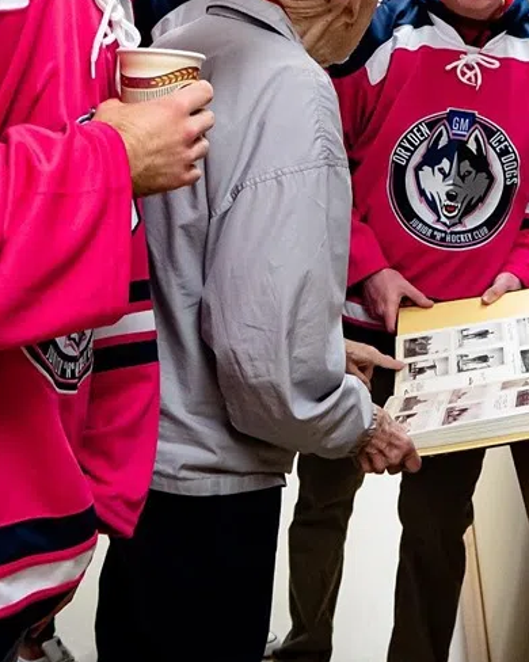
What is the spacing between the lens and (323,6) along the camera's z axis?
1.44 m

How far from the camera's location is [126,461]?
1085 millimetres

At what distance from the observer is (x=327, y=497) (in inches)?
88.1

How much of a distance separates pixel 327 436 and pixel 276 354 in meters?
0.22

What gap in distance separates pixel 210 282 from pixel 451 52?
969mm

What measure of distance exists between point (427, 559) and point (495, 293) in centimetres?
60

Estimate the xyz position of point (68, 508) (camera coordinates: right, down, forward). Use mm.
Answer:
(-182, 163, 930)

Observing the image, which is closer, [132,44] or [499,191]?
[132,44]

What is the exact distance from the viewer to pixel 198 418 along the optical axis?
143 cm

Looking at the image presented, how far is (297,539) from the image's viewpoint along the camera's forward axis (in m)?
2.29

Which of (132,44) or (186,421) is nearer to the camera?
(132,44)

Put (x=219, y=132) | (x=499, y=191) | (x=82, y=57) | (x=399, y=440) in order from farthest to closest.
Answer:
(x=499, y=191) → (x=399, y=440) → (x=219, y=132) → (x=82, y=57)

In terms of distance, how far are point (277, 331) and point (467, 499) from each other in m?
1.01

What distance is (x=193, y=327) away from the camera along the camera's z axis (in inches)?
54.5

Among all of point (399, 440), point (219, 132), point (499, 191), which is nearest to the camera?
point (219, 132)

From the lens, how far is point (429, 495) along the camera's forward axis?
7.03ft

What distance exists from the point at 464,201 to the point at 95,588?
5.16 feet

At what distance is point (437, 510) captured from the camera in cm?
215

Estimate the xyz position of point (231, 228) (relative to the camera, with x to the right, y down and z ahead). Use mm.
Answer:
(-43, -134, 1286)

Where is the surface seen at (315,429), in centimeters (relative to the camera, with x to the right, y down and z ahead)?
(7, 14, 142)

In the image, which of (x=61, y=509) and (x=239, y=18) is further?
(x=239, y=18)

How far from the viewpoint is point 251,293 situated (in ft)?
4.23

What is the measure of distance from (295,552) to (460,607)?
0.83 metres
